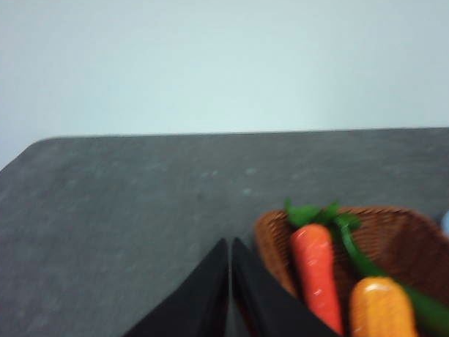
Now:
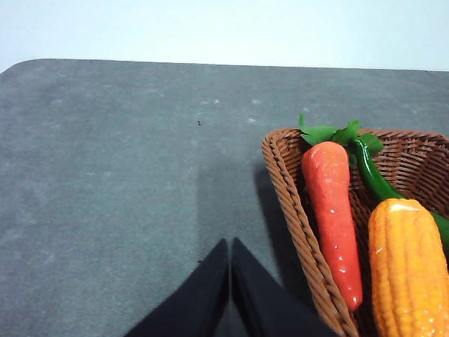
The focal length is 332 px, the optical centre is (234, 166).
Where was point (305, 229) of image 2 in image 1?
hidden
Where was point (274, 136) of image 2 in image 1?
[265, 219]
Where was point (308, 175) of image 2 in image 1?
[295, 255]
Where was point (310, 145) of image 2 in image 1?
[297, 226]
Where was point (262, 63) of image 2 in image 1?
[255, 130]
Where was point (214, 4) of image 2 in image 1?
[209, 84]
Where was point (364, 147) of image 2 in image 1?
[344, 226]
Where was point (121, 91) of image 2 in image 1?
[129, 167]
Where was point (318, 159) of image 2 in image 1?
[303, 241]
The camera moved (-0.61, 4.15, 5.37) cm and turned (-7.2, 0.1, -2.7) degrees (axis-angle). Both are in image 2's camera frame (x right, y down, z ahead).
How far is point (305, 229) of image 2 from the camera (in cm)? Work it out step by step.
Same point in image 1: hidden, so can't triangulate
Depth: about 21.2 cm
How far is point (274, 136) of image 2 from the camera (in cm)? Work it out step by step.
Same point in image 1: (265, 219)
Lens distortion: small
Without the rotation = (265, 219) rotated by (7.2, -0.1, 2.7) degrees = (263, 178)
Parallax in y = 178 - 136 = 42 px
Pixels from centre = 178 - 166 = 12 px
Depth = (focal length * move down - pixels from centre * move ahead) / parallax = (332 * 4.15 - 12 * 5.37) / 42 = (1377.8 - 64.44) / 42 = 1313.36 / 42 = 31.3 cm
